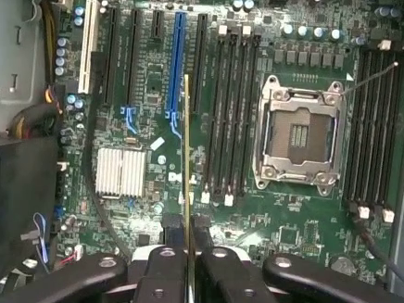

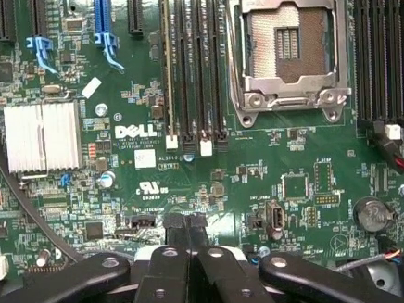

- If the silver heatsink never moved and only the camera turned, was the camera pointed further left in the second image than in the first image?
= no
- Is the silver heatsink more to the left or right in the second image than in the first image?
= left
